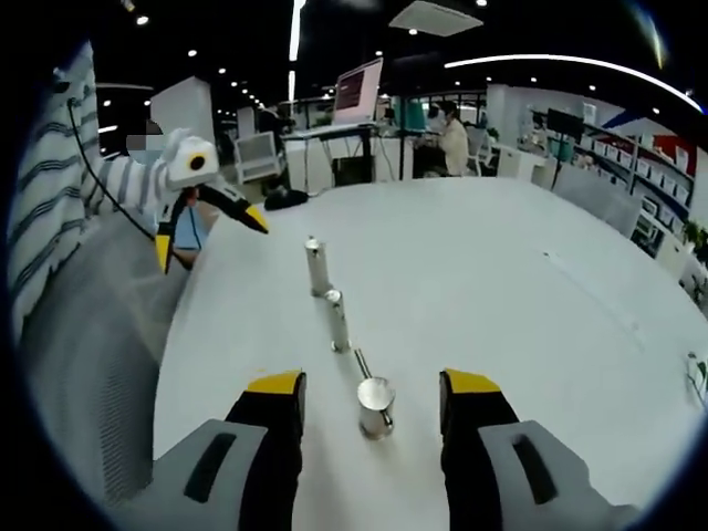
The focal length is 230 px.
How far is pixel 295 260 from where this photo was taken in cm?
34.2

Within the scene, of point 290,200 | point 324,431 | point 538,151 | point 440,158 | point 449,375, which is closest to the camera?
point 449,375

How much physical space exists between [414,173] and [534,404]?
2486mm

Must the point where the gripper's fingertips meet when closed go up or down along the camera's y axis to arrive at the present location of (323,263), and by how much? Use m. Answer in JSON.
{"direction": "up", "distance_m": 0.068}

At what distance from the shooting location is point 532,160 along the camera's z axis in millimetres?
2524

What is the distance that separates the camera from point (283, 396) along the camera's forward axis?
0.082 meters

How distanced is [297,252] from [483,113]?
19.785 feet

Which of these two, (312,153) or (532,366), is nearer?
(532,366)

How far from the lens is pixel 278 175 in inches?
96.48

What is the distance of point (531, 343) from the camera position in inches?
7.73

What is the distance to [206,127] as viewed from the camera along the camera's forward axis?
316.8 centimetres

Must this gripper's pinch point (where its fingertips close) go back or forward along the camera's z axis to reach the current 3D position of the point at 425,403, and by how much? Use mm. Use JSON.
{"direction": "forward", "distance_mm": 38}

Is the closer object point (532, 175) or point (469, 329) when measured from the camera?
point (469, 329)

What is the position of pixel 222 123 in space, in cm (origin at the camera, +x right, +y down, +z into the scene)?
(-311.5, -319.0, 364.0)

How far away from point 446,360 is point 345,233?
27.9cm

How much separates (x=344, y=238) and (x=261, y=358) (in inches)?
9.68

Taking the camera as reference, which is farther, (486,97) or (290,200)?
(486,97)

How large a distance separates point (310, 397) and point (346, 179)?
241.7 cm

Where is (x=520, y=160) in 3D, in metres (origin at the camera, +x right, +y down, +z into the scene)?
(2.139, -1.506, 2.464)

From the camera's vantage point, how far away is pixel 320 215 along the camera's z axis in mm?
483

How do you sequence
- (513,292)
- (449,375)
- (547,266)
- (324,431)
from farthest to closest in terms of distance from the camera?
(547,266) → (513,292) → (324,431) → (449,375)

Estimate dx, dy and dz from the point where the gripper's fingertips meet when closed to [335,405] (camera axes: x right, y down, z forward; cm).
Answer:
(-2.8, 4.8, 4.0)

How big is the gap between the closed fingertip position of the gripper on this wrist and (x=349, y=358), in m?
0.083

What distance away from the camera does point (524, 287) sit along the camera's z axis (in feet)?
0.889

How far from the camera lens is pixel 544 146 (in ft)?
9.348

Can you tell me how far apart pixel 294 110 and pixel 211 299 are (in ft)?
18.074

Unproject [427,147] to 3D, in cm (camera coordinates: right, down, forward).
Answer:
(64.3, -127.4, 214.8)
